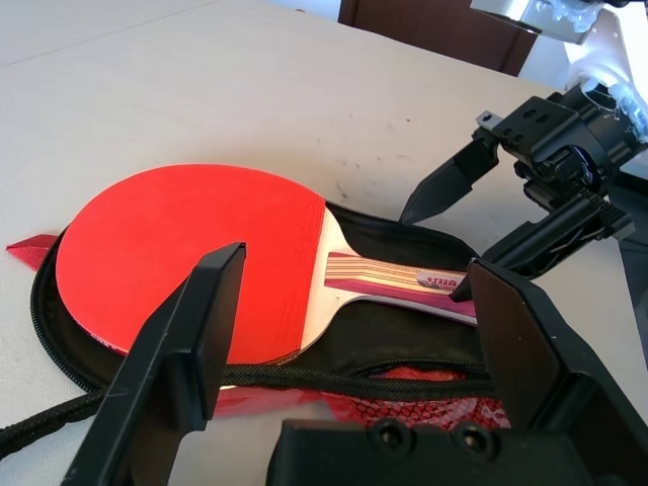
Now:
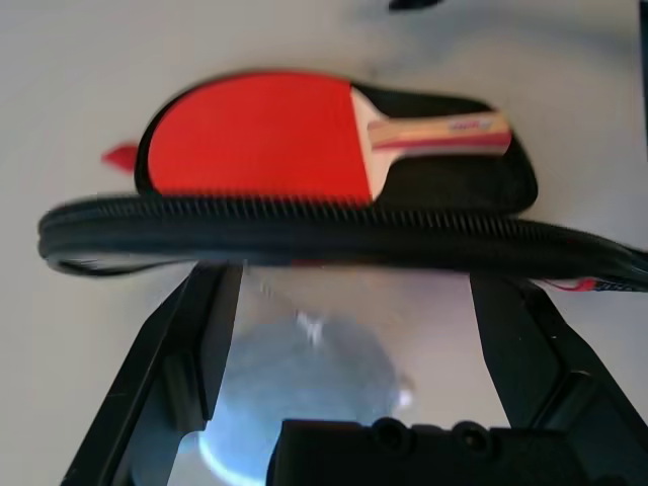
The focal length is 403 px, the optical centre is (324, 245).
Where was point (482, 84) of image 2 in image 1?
[452, 233]
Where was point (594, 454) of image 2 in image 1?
on the gripper
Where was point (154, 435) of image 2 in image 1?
on the gripper
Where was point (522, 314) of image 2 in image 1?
on the gripper
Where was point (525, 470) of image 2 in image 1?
on the gripper
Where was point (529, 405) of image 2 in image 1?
on the gripper
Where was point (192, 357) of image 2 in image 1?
on the gripper
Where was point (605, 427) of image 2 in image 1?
on the gripper
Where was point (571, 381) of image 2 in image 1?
on the gripper
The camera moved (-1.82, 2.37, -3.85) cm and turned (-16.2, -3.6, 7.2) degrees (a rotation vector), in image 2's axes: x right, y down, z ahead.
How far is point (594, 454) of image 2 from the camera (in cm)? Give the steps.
In image 1: it moves with the camera, so can't triangulate
Depth by eye ≈ 7.5 cm
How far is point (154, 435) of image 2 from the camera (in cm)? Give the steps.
In image 1: it moves with the camera, so can't triangulate
Depth by eye ≈ 7.2 cm
